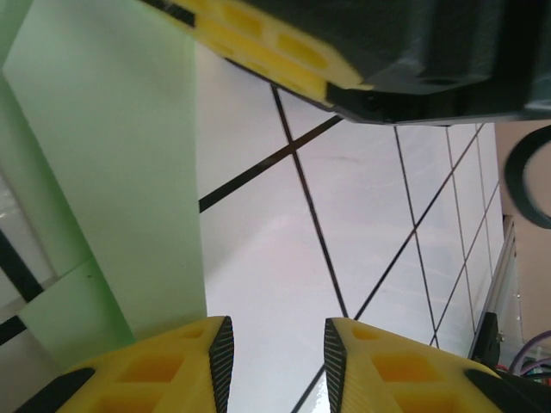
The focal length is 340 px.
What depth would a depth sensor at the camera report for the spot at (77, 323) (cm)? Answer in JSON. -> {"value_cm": 8.3}
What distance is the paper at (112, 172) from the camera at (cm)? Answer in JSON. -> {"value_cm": 8.8}
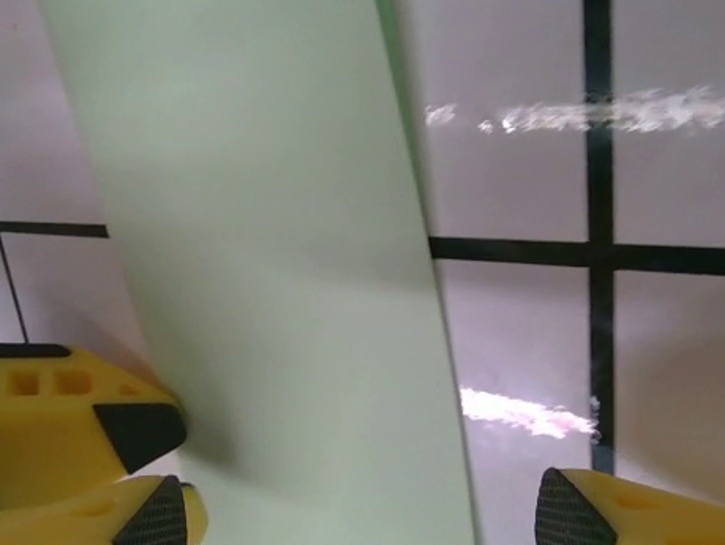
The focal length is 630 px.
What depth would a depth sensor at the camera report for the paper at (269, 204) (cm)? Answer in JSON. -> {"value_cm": 13.1}
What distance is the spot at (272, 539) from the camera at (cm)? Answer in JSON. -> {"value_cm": 16.5}
